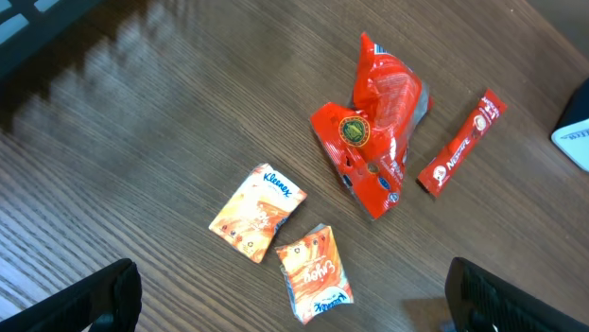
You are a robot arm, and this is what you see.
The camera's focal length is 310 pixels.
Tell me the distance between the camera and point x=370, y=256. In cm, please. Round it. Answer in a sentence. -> Point x=370, y=256 lies at roughly 31cm from the camera.
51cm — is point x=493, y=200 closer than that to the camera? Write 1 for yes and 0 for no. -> 1
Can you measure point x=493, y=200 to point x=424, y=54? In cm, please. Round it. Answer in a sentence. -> The vector from point x=493, y=200 to point x=424, y=54 has a length of 19cm.
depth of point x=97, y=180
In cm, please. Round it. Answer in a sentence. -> Point x=97, y=180 is at a depth of 25cm.
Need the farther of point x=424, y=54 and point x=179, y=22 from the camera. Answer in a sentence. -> Ranking point x=424, y=54 and point x=179, y=22 by depth, the farther comes out as point x=424, y=54.
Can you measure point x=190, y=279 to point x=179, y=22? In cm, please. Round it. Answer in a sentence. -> The real-world distance between point x=190, y=279 and point x=179, y=22 is approximately 24cm.
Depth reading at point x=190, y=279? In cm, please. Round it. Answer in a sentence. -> Point x=190, y=279 lies at roughly 26cm from the camera.
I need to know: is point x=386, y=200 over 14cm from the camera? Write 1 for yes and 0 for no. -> 1
